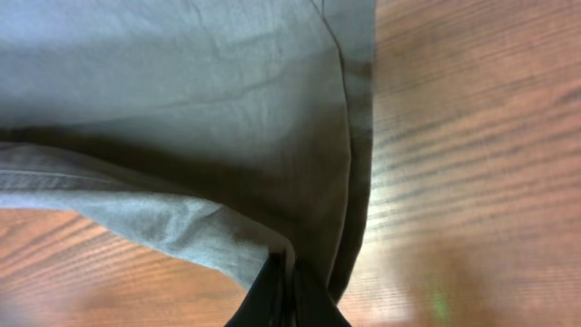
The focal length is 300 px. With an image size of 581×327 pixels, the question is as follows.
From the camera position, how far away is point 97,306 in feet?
1.01

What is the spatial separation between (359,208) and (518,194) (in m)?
0.08

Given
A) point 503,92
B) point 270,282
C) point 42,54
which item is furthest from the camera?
point 42,54

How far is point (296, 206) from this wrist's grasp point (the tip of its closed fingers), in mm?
81

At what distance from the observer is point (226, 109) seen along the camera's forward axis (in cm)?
15.6

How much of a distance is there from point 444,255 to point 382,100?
11.3cm

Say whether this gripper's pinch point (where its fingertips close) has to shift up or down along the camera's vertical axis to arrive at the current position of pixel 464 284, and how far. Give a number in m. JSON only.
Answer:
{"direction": "down", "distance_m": 0.048}

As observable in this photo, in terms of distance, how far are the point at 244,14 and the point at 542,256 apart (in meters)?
0.21

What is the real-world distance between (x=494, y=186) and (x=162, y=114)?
0.19 metres

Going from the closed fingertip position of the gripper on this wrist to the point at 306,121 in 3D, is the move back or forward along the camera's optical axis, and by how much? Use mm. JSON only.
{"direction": "forward", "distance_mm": 57}

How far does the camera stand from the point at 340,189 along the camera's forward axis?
168 mm

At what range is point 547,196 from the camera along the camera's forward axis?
15.4cm

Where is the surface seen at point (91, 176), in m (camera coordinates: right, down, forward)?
(-0.128, 0.009, 0.190)

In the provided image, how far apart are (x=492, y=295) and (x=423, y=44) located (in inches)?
6.89

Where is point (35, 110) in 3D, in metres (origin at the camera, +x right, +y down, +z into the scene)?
(-0.160, -0.033, 0.185)

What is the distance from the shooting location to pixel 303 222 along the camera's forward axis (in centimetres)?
17.7

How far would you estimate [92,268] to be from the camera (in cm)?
27.4

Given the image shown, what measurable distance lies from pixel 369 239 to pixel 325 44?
0.406ft

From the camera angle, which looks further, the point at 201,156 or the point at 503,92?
the point at 201,156

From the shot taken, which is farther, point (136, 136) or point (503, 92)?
point (136, 136)

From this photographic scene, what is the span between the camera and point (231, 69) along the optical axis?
14.6 centimetres

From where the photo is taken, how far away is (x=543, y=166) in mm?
147

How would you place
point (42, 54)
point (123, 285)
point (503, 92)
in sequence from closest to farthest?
point (503, 92)
point (42, 54)
point (123, 285)

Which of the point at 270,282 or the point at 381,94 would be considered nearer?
the point at 270,282

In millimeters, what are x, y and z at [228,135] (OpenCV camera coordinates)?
(-33, -15, 164)

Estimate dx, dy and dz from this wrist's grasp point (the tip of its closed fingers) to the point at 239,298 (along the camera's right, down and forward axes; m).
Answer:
(-0.042, 0.082, 0.158)

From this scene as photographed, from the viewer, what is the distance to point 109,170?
0.630 ft
